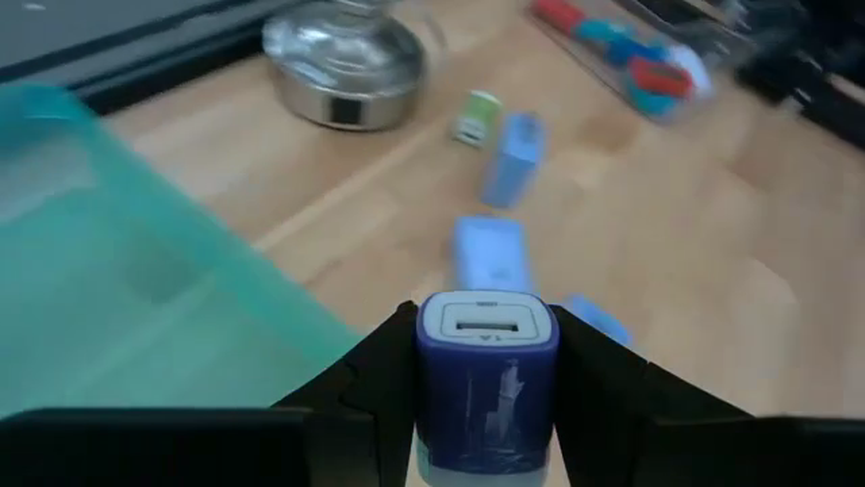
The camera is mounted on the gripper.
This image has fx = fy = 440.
Q: With fake shallow focus locked on the nearest part of the scene, which of the red block near (x=662, y=79) or the blue plug-type block near (x=521, y=150) would look softer?
A: The red block
Q: After swapping the positions of the blue plug-type block near (x=521, y=150) and the red block near (x=662, y=79) in an editor, which side of the red block near (x=662, y=79) is the blue plug-type block near (x=521, y=150) on, left or right?
A: Right
Q: Taking x to grow rightward, would the offset dx = x_centre - x_object for the red block near (x=662, y=79) be positive or negative?
A: Negative
